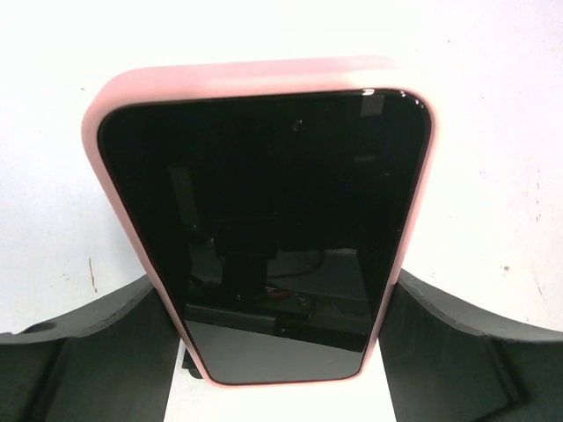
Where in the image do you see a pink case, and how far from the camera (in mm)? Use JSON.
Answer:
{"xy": [255, 80], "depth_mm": 69}

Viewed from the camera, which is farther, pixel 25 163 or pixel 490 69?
pixel 490 69

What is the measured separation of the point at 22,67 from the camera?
0.868ft

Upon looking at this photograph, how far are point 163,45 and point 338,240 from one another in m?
0.264

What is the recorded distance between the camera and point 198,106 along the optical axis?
7.2 cm

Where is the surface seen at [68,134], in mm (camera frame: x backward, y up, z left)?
(-262, 61, 167)

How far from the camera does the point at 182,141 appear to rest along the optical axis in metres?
0.077

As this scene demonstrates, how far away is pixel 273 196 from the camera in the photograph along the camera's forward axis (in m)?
0.089

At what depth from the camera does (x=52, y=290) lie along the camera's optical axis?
9.64 inches

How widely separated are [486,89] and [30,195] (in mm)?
400

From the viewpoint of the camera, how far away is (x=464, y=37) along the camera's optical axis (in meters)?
0.328

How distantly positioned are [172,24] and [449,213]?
287 millimetres

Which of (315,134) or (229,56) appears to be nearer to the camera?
(315,134)

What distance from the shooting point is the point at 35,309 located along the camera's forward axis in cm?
24.1

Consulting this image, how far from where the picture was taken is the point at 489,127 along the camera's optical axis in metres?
0.317

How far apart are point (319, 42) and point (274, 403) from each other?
30.1 centimetres

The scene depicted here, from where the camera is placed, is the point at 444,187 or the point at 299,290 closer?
the point at 299,290

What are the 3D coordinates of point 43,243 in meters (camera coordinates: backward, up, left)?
(-0.249, -0.021, 0.176)

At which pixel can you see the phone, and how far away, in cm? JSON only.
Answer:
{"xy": [280, 229], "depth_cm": 9.6}
